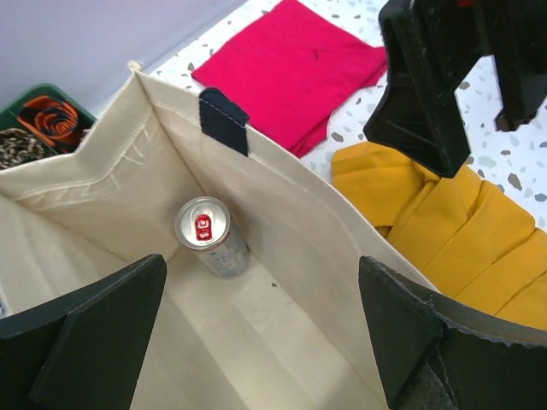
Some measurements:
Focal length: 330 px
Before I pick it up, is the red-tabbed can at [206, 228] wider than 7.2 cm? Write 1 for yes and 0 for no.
0
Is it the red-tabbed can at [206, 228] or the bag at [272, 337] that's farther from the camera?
The bag.
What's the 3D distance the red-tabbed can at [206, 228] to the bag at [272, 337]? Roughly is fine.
7 in.
